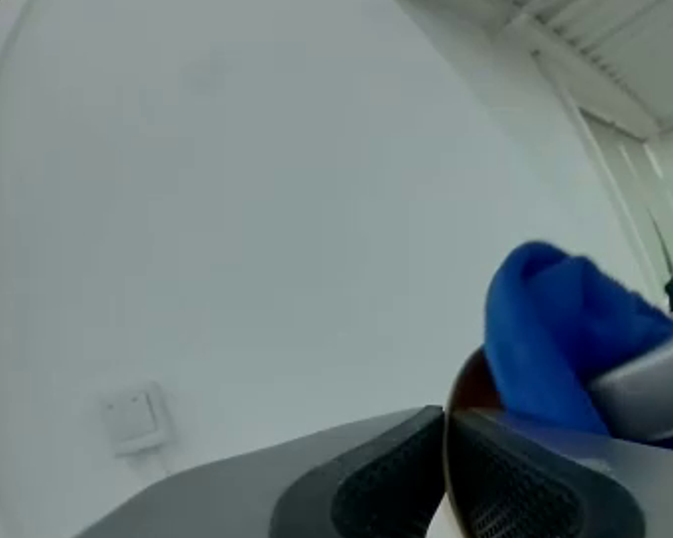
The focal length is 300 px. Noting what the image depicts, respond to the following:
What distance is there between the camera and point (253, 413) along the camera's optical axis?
436 mm

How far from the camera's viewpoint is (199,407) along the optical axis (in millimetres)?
417

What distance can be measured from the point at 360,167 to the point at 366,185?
4.3 cm

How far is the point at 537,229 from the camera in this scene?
0.770 meters

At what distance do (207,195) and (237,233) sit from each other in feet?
0.272

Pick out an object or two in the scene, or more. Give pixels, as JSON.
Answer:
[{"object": "cloth", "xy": [562, 342]}, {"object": "brown bowl", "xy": [467, 398]}]

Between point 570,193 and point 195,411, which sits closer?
point 195,411

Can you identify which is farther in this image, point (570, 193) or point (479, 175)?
point (570, 193)

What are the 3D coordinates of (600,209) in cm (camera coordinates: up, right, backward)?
(28.5, 119.4, -101.2)

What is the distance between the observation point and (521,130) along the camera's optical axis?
0.919m

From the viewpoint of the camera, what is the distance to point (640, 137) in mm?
2502

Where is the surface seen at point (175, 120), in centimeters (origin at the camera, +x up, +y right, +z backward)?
(26.2, -30.7, -52.5)

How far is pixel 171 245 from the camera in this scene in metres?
0.471

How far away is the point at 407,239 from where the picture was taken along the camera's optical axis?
606 mm

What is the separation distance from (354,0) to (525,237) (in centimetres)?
94.4

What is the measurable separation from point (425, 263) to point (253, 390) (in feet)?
1.296

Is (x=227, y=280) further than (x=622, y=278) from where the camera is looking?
No

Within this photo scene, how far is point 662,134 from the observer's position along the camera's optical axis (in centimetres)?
258.0
